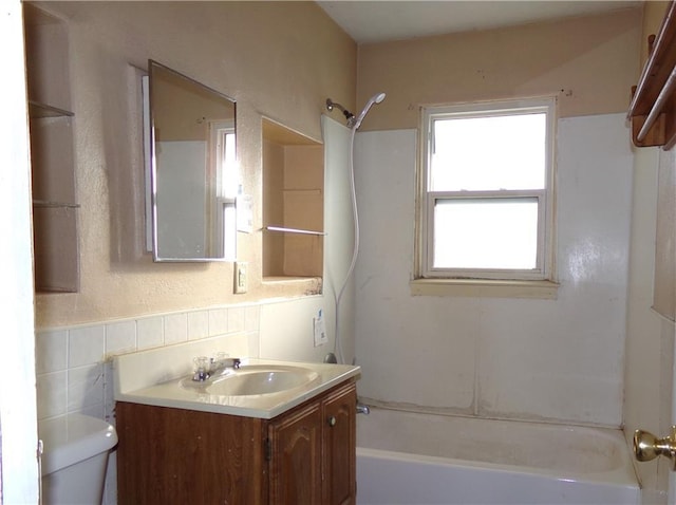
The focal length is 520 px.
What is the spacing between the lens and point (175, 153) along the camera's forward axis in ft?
5.00

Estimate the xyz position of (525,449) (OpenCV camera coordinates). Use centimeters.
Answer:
(89, 94, 246)

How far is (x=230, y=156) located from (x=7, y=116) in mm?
1344

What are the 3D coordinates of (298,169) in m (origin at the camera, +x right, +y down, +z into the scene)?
(-0.19, -0.40, 2.48)

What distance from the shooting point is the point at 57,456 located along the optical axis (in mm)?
988

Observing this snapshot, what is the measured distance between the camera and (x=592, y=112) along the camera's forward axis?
2.49 meters

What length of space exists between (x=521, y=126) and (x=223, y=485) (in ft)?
7.44

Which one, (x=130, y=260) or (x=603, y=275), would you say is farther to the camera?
(x=603, y=275)

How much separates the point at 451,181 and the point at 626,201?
845 mm

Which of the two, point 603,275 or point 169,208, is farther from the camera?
point 603,275

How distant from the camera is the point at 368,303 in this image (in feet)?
9.46

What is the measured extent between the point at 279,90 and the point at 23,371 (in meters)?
1.78

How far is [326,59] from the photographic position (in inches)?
99.0

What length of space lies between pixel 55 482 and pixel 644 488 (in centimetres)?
182

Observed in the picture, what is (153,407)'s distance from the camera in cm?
129

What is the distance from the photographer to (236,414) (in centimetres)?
120

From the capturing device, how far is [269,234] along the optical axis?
241cm

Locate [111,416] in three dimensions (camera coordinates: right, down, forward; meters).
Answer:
(-0.58, 0.42, 1.32)

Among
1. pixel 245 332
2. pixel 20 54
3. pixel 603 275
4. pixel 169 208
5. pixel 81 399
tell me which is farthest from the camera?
pixel 603 275

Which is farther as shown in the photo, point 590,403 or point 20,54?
point 590,403

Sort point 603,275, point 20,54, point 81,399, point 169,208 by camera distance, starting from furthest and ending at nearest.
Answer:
1. point 603,275
2. point 169,208
3. point 81,399
4. point 20,54

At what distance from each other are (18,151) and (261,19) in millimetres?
1699

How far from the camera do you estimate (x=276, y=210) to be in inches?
97.1
